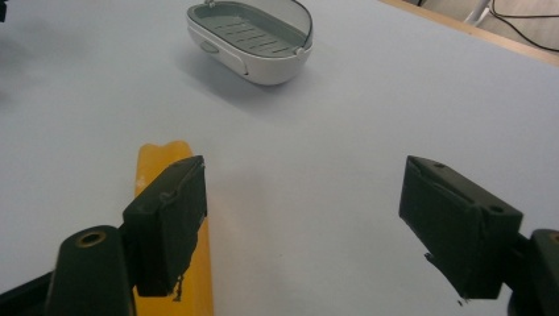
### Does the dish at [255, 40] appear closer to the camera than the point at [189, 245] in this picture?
No.

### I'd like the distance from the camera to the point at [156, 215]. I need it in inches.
The depth is 2.6 in.

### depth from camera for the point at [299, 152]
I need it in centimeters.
Looks like 24.9 cm.

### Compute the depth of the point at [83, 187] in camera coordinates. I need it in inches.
The point at [83, 187] sits about 9.0 in away.

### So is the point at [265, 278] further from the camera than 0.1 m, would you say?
Yes.

